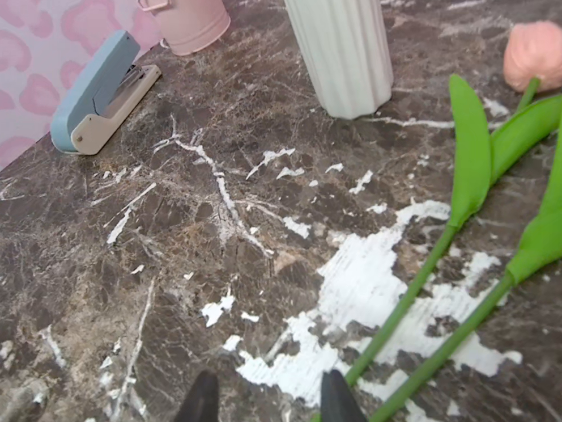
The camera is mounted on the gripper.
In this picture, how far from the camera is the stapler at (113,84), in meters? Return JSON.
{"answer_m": 0.435}
